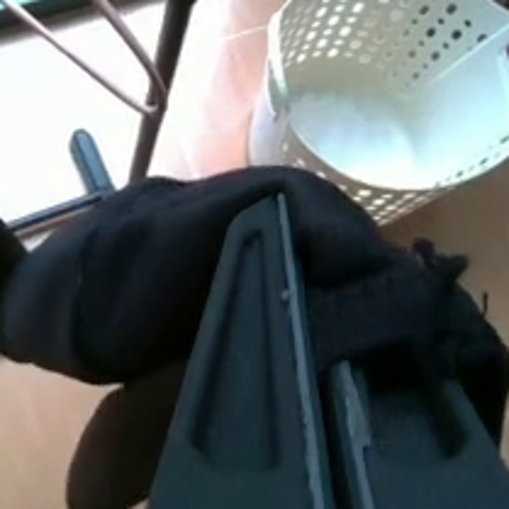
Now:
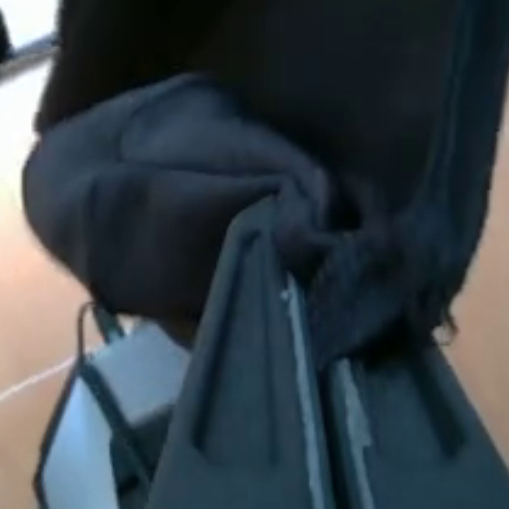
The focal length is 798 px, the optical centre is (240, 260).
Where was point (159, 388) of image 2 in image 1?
out of view
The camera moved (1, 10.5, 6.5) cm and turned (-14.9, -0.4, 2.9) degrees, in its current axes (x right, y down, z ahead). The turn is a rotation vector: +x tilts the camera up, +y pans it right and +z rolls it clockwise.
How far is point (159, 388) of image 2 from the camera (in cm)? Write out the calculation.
Same point in image 1: out of view, so can't triangulate
Depth ~ 98.8 cm
